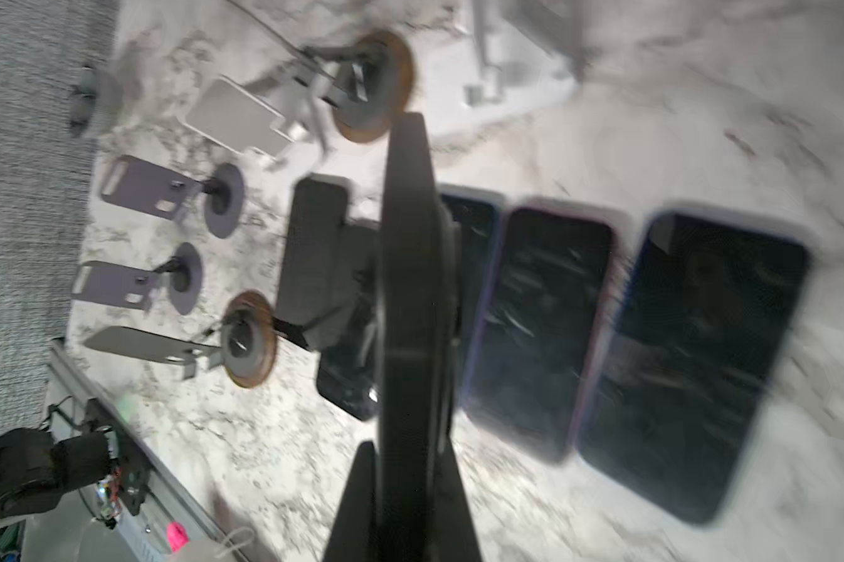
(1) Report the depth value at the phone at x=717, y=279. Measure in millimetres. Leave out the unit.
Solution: 218
